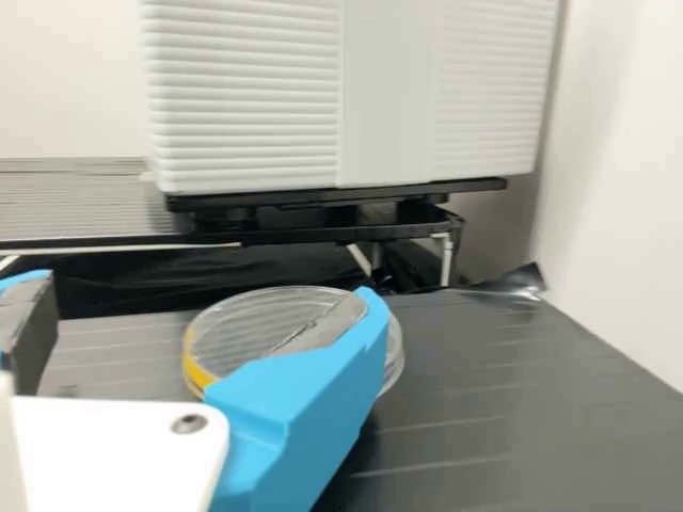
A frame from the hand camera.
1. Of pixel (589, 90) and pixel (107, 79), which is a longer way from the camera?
The more distant is pixel (107, 79).
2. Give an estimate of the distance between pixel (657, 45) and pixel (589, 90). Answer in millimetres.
62 mm
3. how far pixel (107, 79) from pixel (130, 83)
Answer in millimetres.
I'd say 39 mm.
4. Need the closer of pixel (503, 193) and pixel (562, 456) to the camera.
The nearer one is pixel (562, 456).
